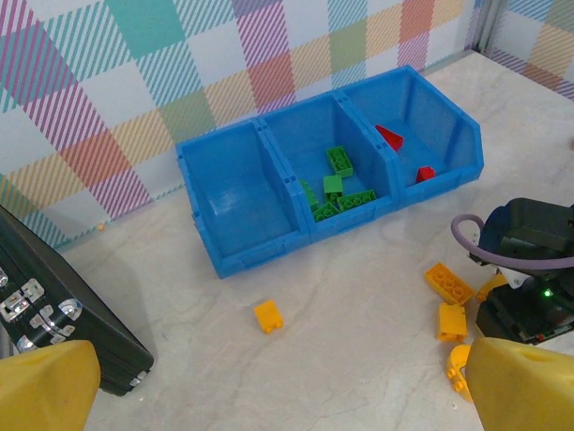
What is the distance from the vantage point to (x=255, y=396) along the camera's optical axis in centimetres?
47.9

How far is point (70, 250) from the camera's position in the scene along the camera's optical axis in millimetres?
674

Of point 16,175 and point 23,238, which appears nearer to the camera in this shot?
point 23,238

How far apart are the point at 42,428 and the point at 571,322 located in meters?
0.476

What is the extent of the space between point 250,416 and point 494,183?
0.543 m

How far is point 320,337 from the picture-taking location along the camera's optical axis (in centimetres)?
51.8

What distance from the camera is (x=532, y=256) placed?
334mm

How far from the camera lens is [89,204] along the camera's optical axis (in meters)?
0.677

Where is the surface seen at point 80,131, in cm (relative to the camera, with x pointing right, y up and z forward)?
(-33.5, 13.5, 58.6)

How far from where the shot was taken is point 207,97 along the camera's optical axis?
662 mm

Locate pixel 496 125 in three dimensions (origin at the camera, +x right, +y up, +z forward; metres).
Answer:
(0.411, 0.177, 0.729)

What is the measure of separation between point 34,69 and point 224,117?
12.23 inches

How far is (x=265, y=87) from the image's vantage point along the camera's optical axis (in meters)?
0.710

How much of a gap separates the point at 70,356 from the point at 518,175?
73.3 centimetres

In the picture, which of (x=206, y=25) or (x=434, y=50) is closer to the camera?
(x=206, y=25)

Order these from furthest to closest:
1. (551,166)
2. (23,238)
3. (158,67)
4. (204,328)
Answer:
(551,166) > (158,67) > (204,328) > (23,238)

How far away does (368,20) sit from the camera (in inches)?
28.66

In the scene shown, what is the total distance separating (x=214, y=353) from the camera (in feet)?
1.710

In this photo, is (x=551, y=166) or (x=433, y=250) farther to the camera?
(x=551, y=166)

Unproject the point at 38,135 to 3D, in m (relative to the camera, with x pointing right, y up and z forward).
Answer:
(-0.384, 0.123, 0.557)

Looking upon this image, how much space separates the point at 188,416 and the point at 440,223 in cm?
47.5

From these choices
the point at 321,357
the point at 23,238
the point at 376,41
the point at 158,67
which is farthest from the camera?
the point at 376,41

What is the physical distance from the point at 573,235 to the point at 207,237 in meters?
0.415
